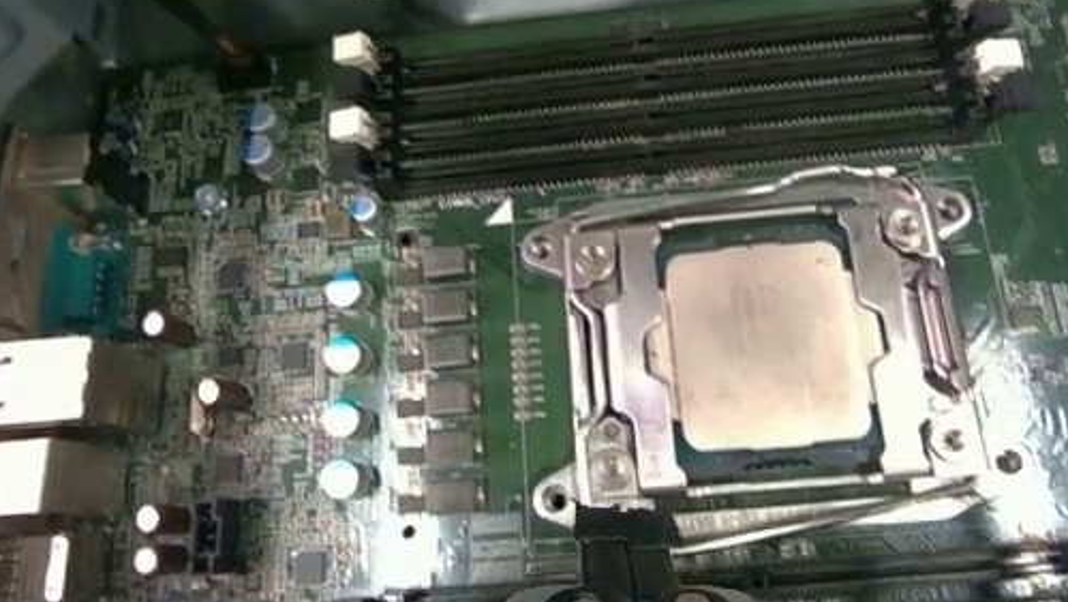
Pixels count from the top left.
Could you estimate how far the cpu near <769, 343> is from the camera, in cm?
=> approximately 18.1 cm
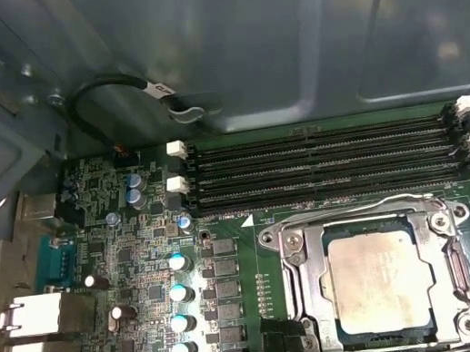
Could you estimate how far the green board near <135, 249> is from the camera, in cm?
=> approximately 19.0 cm
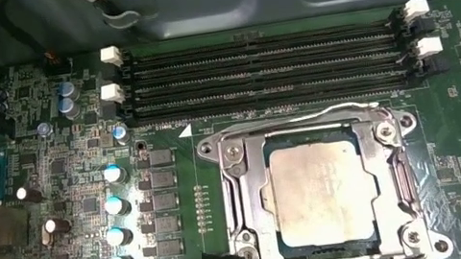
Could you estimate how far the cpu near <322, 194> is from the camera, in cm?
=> approximately 16.6 cm
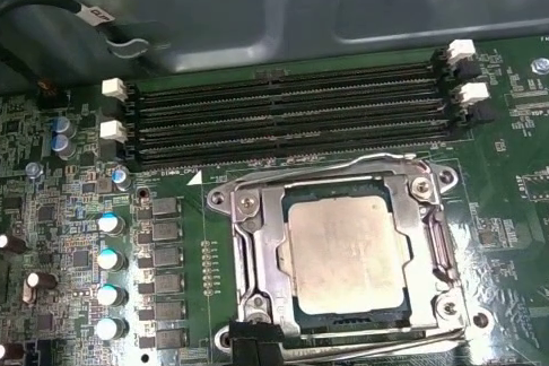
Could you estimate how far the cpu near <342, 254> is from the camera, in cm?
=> approximately 17.1 cm
